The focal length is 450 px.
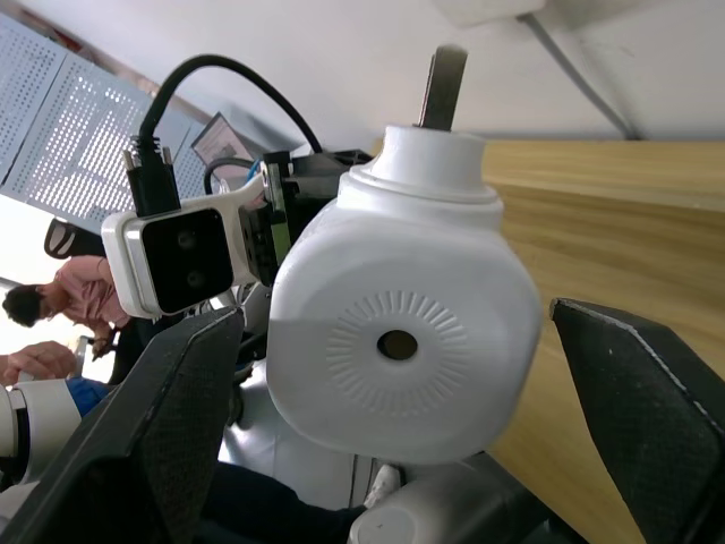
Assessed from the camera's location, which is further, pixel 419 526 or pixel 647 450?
pixel 419 526

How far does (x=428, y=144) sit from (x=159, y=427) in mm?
67

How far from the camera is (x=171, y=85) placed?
20.1 centimetres

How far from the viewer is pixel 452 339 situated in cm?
9.0

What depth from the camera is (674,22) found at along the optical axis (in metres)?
0.232

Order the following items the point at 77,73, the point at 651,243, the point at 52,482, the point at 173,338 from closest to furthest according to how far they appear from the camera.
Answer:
the point at 52,482 < the point at 173,338 < the point at 651,243 < the point at 77,73

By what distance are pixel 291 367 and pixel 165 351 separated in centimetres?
3.0

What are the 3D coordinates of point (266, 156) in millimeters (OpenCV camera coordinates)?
(-41, -49, 188)

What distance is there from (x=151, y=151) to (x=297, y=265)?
11.7 cm

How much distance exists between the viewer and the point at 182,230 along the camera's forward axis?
0.590 feet

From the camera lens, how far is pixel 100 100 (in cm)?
115.7

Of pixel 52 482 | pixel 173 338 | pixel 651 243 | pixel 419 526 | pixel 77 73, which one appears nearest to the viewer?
pixel 52 482

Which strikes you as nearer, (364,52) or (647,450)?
(647,450)

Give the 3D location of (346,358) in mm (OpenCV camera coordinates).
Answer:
(-4, 19, 95)

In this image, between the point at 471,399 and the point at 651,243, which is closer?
the point at 471,399

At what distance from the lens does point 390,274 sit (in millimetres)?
95

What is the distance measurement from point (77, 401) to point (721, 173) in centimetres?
48.7

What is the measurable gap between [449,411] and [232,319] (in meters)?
0.051

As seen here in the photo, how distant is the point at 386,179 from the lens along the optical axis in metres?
0.091

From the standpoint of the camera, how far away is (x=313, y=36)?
0.493m

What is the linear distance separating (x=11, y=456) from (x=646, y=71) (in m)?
0.492

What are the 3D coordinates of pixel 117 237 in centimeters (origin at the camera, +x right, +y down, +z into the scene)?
(-9.7, -1.3, 17.1)

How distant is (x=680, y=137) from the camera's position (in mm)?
319
